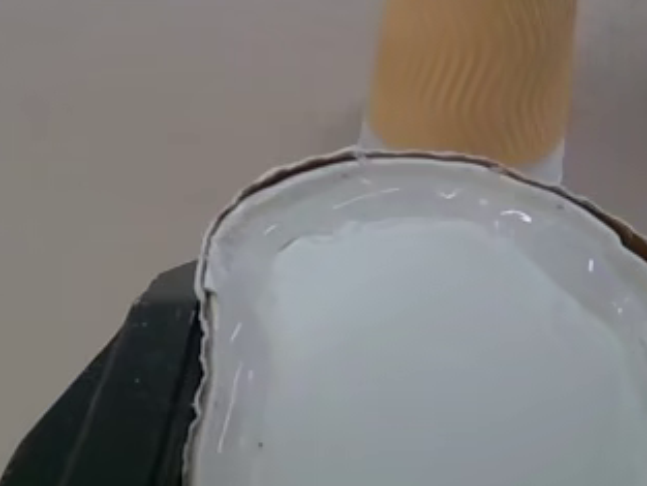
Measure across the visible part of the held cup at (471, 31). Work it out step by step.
Actual size ≈ 5.1 cm
Edges: (380, 18), (570, 46)
Size in pixels = √((570 − 380)² + (46 − 18)²) = 192 px
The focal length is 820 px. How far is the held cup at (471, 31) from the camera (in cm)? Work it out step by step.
Distance from the camera = focal length × actual size ÷ size in pixels = 820 × 5.1 ÷ 192 = 21.8 cm
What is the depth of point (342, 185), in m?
0.09
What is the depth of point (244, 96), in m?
0.29
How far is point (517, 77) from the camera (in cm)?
20.7
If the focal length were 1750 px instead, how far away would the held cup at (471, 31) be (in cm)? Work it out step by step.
Distance from the camera = focal length × actual size ÷ size in pixels = 1750 × 5.1 ÷ 192 = 46.5 cm
